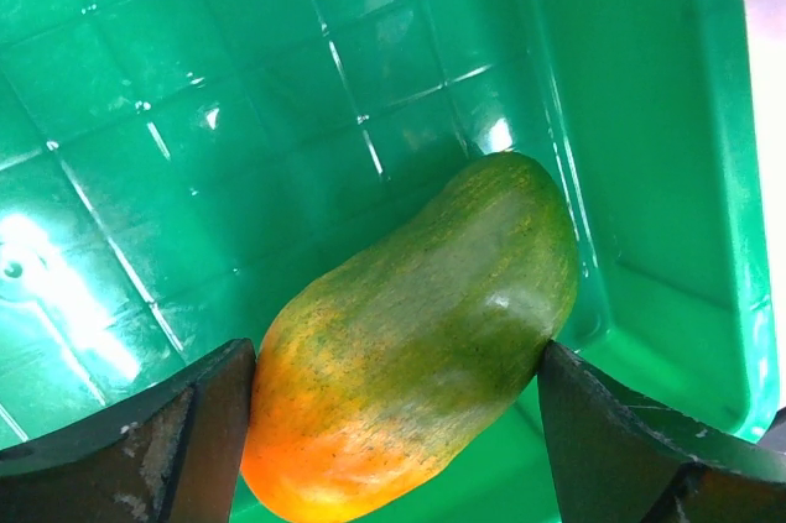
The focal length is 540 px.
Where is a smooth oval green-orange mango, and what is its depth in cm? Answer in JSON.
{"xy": [404, 344], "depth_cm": 12.1}
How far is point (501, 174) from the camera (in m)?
0.136
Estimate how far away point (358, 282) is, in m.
0.127
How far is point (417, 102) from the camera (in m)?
0.160
